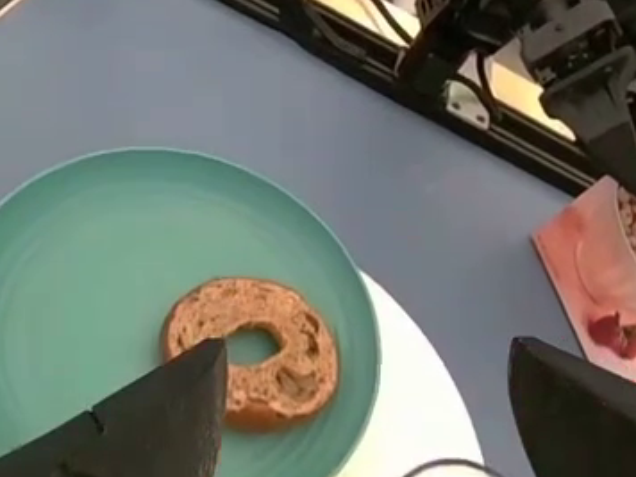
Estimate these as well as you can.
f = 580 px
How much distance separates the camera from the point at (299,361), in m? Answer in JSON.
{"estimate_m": 0.351}
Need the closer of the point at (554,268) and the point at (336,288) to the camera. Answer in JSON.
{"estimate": "point at (336,288)"}
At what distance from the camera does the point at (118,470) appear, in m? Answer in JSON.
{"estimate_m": 0.059}
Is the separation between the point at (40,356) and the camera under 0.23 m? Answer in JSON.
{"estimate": false}
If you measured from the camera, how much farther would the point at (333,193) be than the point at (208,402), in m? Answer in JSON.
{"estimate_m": 0.397}
